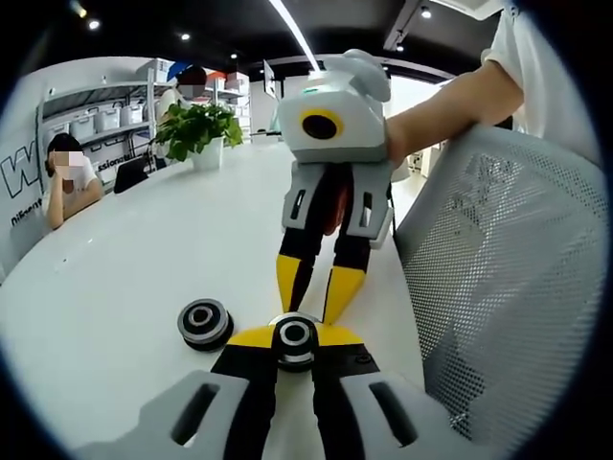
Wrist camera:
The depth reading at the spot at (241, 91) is 355.7 cm.
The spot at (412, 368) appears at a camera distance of 10.5 cm.
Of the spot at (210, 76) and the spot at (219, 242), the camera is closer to the spot at (219, 242).
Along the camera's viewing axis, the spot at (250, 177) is 55.9 cm out.
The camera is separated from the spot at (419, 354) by 11.4 cm.
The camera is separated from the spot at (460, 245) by 15.2 cm.
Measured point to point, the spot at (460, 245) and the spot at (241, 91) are 490.7 cm apart.
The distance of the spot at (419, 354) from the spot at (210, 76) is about 497.3 cm.
